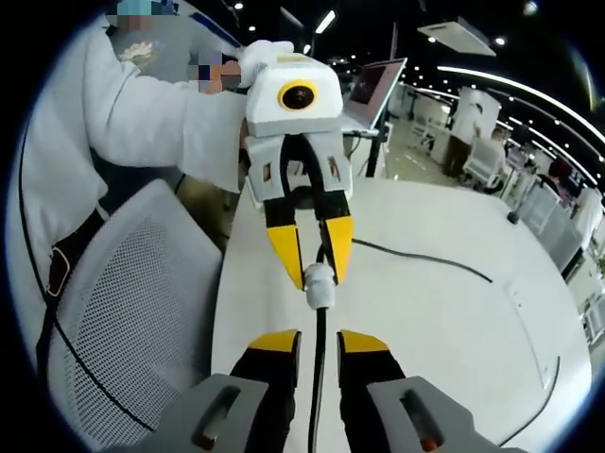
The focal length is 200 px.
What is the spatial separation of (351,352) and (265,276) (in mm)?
234

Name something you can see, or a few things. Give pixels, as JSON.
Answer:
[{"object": "cable", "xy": [320, 377]}]

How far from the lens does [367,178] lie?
1.902 ft

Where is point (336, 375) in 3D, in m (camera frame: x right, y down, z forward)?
(0.030, 0.164, 0.193)

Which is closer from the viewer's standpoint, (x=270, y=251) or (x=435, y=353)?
(x=435, y=353)

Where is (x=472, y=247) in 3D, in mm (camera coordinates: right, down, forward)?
(404, 31, 382)

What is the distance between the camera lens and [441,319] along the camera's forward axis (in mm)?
248

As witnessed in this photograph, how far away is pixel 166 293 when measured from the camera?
202 mm

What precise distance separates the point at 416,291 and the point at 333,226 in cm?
23.2

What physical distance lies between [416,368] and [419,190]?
1.755 ft

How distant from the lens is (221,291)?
0.27 metres

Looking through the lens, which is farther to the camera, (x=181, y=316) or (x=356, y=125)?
(x=356, y=125)

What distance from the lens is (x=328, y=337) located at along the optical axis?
23.1cm

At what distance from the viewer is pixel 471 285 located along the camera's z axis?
0.30 metres

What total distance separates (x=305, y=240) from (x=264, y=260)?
0.278ft

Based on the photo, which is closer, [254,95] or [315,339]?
[254,95]

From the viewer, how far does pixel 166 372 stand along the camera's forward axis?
0.467 ft

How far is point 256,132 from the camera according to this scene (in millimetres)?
146
